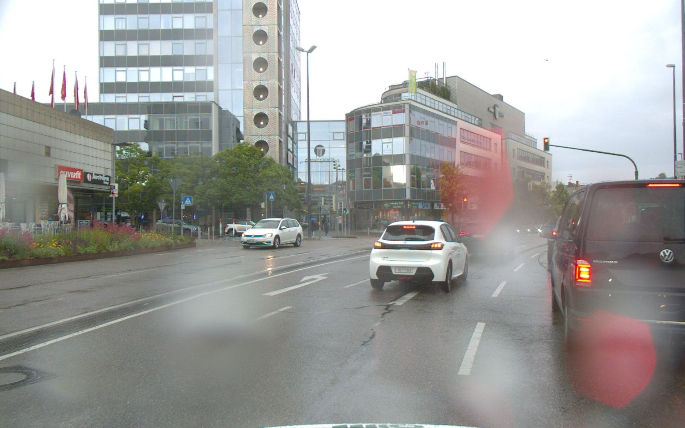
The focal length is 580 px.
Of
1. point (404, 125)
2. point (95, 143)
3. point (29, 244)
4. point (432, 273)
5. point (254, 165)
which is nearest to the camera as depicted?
point (432, 273)

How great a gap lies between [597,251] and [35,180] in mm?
34922

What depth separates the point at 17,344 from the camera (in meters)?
7.00

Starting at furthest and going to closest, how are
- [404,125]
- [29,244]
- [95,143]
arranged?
[404,125] > [95,143] > [29,244]

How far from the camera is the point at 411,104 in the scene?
77.0m

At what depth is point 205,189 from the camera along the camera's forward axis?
68875 mm

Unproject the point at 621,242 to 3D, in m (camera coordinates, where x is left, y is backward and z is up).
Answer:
(-2.87, -6.05, -0.32)

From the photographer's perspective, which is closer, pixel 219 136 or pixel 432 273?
pixel 432 273

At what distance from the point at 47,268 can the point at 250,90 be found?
203 ft

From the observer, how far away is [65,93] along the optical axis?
129 ft

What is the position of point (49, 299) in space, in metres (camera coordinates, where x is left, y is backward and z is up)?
(5.56, -10.73, -1.58)

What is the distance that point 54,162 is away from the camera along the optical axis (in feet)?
118

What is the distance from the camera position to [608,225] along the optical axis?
5923 millimetres

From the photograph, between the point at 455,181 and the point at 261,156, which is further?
the point at 455,181

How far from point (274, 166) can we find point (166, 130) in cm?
1798

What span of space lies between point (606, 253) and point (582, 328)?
31.9 inches

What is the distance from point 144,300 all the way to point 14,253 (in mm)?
9233

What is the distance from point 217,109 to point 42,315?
71955 mm

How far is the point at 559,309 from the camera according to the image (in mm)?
6170

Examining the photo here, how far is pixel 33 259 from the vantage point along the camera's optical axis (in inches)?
692

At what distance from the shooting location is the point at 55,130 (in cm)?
3628

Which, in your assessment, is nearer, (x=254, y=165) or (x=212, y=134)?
(x=254, y=165)

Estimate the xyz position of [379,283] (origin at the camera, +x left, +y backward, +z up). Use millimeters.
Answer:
(-672, -12279, -1486)
